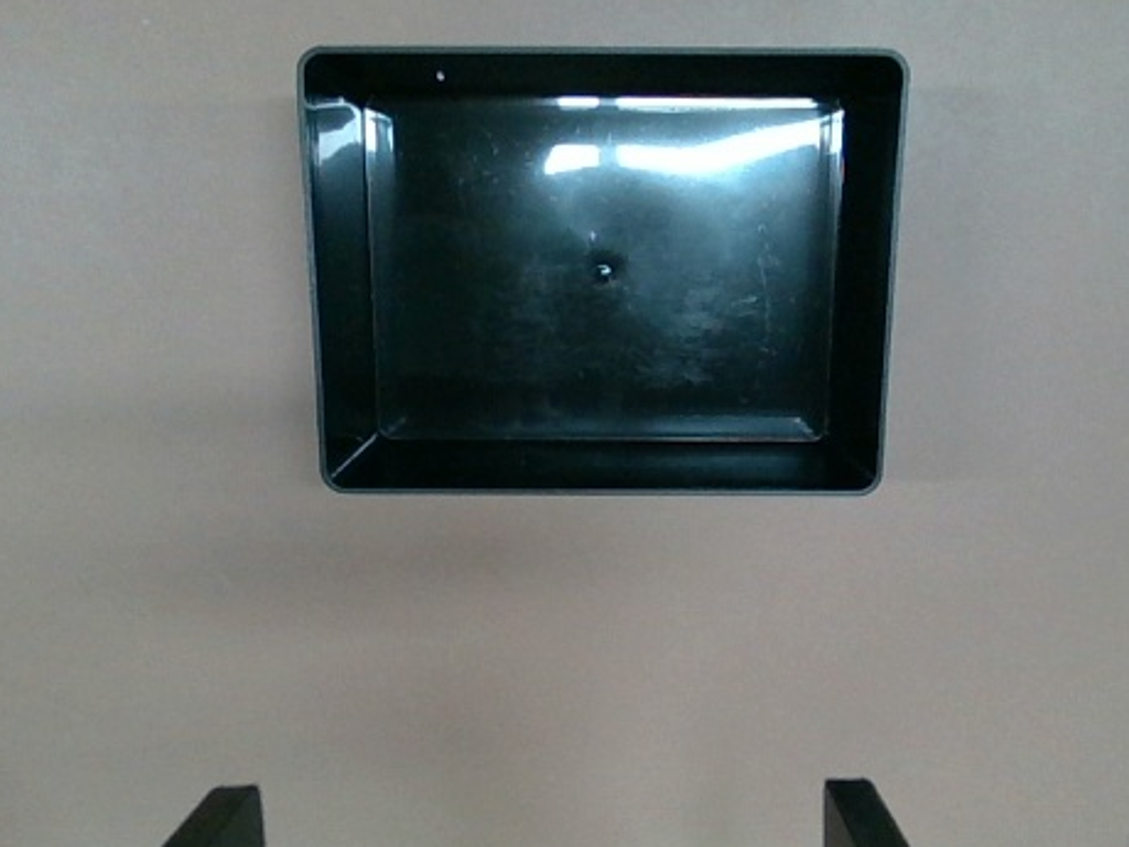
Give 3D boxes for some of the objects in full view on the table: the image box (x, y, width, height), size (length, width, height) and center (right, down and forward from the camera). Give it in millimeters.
- black plastic tray: [299, 49, 607, 442], [329, 249, 78], [25, -90, 581] mm

